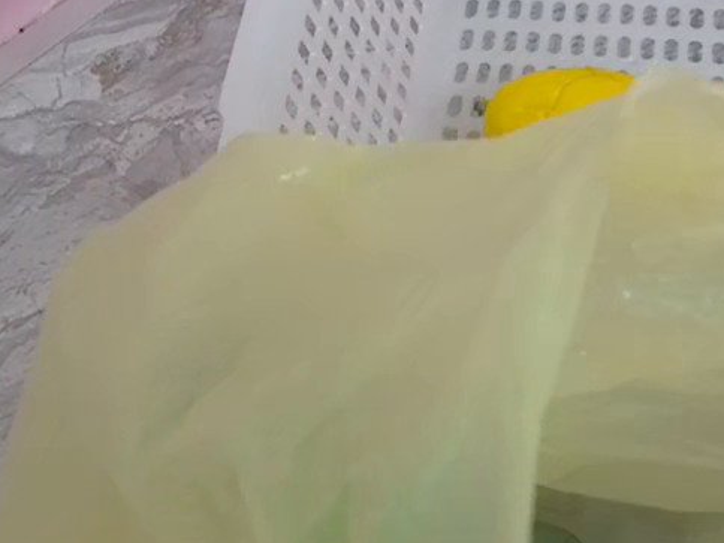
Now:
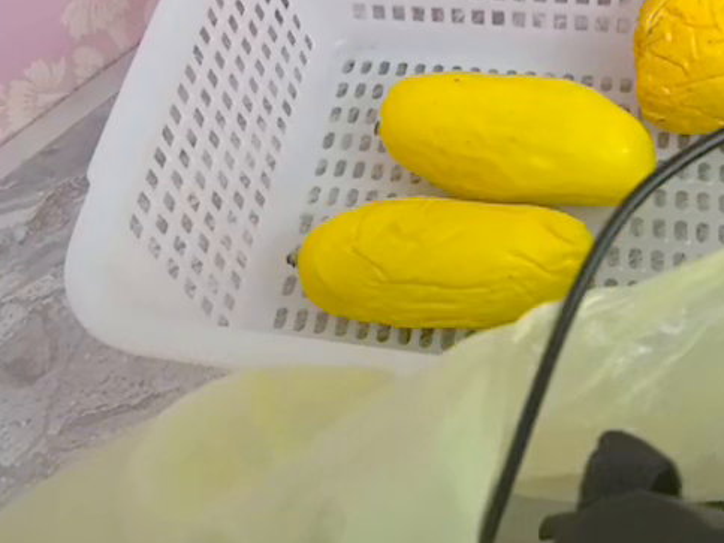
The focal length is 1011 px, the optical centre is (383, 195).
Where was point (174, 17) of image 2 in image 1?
out of view
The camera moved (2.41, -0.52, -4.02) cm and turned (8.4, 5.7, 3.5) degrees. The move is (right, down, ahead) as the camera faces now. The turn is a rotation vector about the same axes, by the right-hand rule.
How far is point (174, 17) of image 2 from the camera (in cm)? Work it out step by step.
Match in image 1: out of view, so can't triangulate
Depth ≈ 42.3 cm
